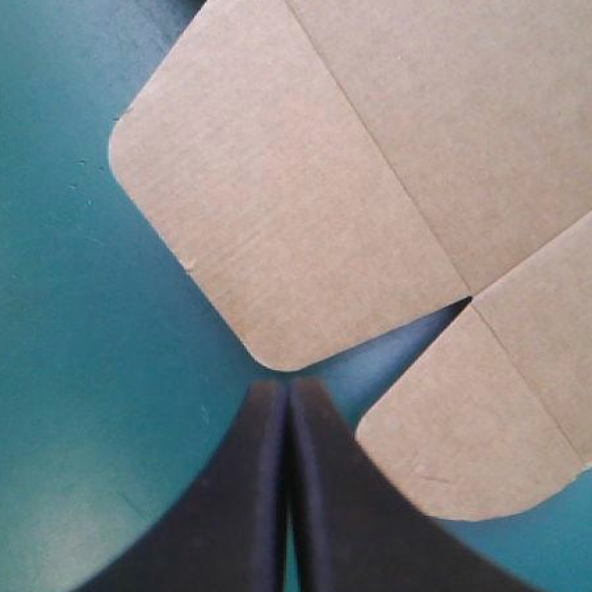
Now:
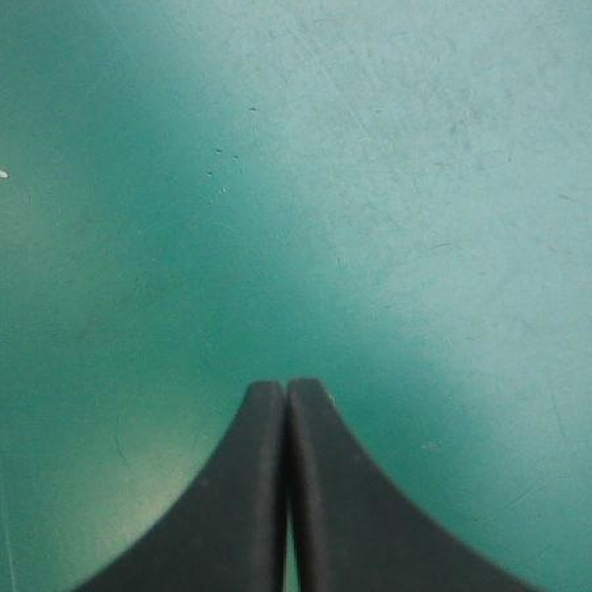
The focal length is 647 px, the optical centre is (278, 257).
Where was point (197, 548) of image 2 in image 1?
on the gripper
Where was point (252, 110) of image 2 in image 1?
[117, 121]
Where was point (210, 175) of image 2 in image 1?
[75, 187]
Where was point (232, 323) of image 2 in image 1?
[103, 340]
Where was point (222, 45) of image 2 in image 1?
[83, 53]
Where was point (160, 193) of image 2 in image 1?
[21, 208]
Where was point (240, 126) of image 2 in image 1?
[105, 137]
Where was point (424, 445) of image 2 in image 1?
hidden
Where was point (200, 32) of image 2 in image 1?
[59, 39]
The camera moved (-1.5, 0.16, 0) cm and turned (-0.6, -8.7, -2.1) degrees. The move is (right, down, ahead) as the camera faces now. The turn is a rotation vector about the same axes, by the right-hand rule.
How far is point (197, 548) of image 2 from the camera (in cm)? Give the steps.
Match in image 1: it moves with the camera, so can't triangulate
Estimated depth: about 6.8 cm
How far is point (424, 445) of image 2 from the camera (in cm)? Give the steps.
Match in image 1: hidden, so can't triangulate
Estimated depth: about 30.6 cm
